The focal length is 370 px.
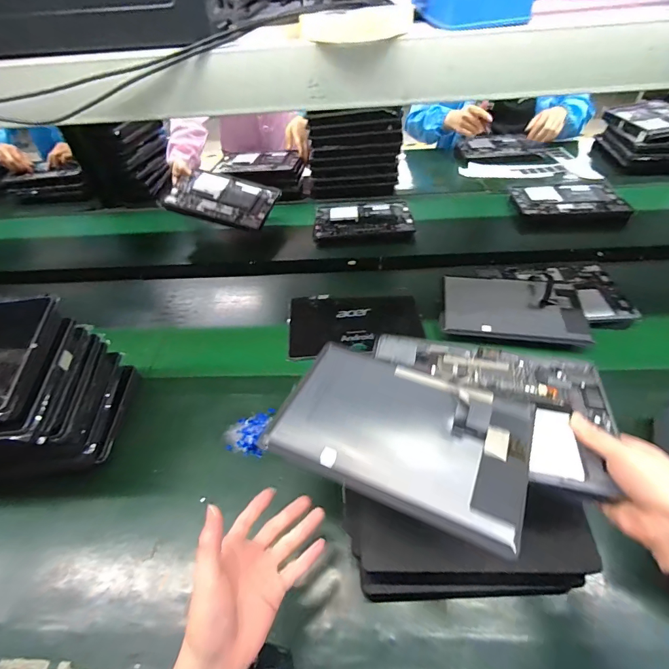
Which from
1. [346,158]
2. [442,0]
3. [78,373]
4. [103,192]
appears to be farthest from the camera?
[103,192]

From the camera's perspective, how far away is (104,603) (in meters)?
0.45

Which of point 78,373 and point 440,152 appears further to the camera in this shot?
point 440,152

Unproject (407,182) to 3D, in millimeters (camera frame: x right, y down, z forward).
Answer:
(294, -613, 1490)

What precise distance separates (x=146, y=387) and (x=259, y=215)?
0.50 m

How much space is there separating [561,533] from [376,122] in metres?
0.95

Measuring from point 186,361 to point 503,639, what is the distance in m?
0.65

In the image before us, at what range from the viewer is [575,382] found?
421 mm

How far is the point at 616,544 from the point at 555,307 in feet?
1.26

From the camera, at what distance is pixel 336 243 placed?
0.92 metres

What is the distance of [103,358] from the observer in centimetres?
58.7

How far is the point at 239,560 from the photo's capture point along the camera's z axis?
0.34 meters

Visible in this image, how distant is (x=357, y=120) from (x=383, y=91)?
0.72 m

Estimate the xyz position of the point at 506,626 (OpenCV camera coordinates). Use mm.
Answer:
(188, 319, 404)

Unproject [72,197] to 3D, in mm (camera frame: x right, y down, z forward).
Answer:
(-918, -480, 1295)

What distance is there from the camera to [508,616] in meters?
0.41

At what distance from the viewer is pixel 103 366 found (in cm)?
58.3

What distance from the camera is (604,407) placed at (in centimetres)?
39.5

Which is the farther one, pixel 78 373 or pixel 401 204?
pixel 401 204

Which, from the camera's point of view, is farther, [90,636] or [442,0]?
[90,636]

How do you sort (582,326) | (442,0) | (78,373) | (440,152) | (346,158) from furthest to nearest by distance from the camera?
(440,152)
(346,158)
(582,326)
(78,373)
(442,0)

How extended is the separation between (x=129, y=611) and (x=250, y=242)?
3.138 feet

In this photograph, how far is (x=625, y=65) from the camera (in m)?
0.31
